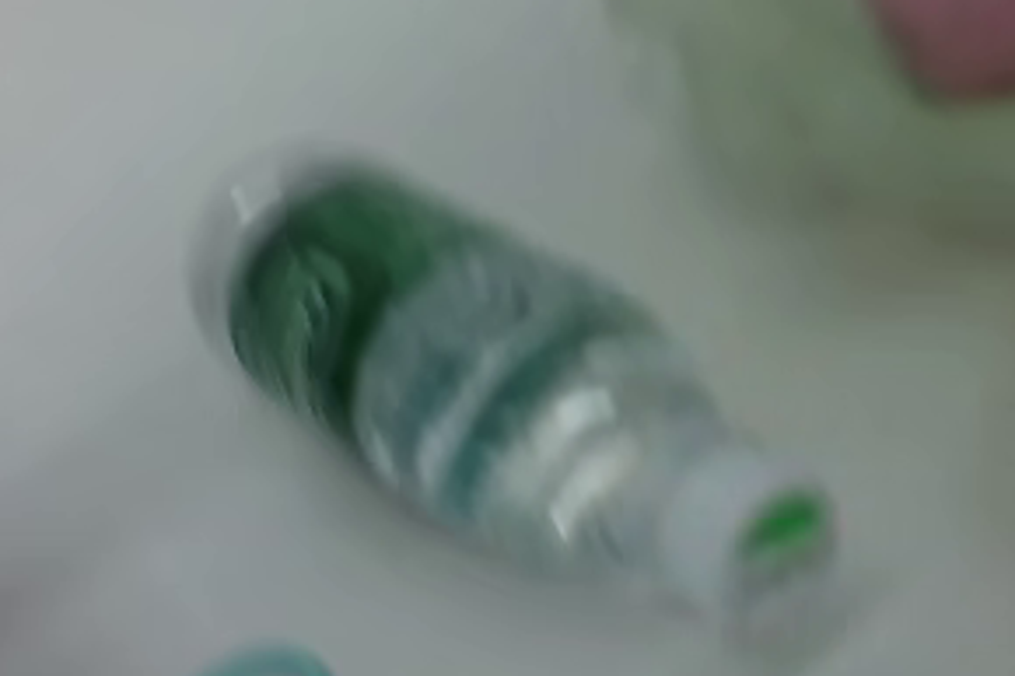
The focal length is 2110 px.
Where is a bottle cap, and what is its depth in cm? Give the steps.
Pixel: (743, 537)
Endpoints: (674, 498), (817, 580)
Size in pixels = √((817 - 674)² + (580 - 498)²) = 165 px
True size ≈ 3.1 cm
Depth = focal length × true size / size in pixels = 2110 × 3.1 / 165 = 39.6 cm
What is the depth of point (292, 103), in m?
0.64
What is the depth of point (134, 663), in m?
0.46
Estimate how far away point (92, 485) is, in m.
0.52
